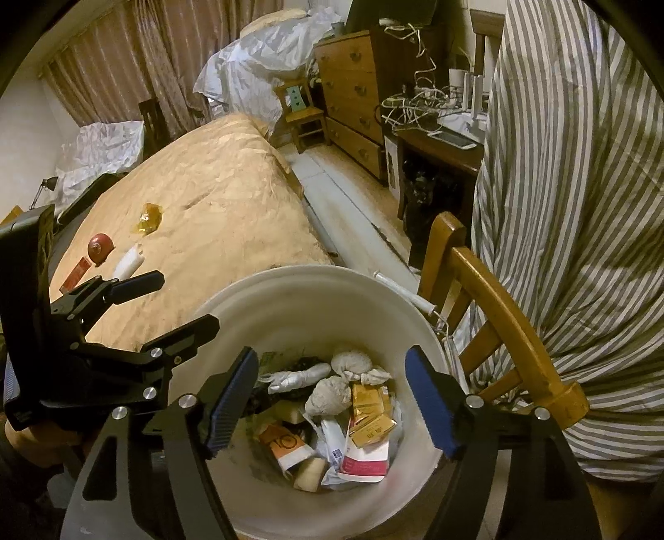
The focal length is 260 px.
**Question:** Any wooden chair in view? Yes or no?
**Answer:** Yes.

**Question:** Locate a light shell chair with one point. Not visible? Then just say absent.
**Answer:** absent

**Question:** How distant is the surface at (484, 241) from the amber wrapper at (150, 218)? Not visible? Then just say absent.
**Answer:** About 785 millimetres.

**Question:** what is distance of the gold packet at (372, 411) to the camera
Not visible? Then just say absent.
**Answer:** About 290 millimetres.

